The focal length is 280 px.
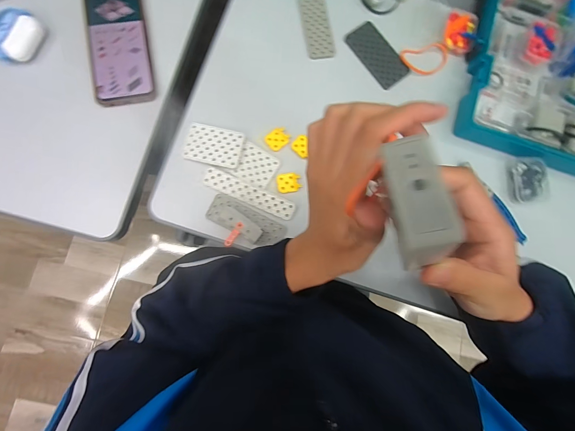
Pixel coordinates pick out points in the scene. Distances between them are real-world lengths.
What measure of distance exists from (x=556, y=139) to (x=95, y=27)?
0.625 meters

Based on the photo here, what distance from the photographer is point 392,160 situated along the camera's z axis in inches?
4.82

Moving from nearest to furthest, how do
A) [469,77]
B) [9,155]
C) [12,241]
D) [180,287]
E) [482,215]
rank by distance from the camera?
[482,215] → [180,287] → [9,155] → [469,77] → [12,241]

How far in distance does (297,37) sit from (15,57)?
36.7 cm

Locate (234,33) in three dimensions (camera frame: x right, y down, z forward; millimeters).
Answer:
(-76, -259, 398)

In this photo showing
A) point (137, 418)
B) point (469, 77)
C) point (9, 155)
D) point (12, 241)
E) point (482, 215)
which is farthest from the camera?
point (12, 241)

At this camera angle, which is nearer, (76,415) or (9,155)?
(76,415)

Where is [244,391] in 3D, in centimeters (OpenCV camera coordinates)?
(-3.4, 13.6, 21.9)

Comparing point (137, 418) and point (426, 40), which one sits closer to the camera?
point (137, 418)

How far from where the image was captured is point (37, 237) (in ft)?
2.947

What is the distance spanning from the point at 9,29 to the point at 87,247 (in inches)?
29.07

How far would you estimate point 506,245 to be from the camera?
175 millimetres

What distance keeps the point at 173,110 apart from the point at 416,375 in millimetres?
428

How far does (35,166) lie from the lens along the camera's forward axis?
1.318 feet

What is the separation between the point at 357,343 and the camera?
0.295 meters

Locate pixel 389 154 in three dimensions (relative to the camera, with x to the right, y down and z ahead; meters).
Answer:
(0.044, -0.026, 0.123)

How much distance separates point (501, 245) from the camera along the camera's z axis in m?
0.175

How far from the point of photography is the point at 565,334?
0.250m

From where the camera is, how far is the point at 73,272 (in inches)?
35.97

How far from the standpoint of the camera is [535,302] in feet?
0.734

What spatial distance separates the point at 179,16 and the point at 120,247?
2.505 ft

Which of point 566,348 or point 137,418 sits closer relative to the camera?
point 137,418

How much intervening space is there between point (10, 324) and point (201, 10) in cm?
106.1
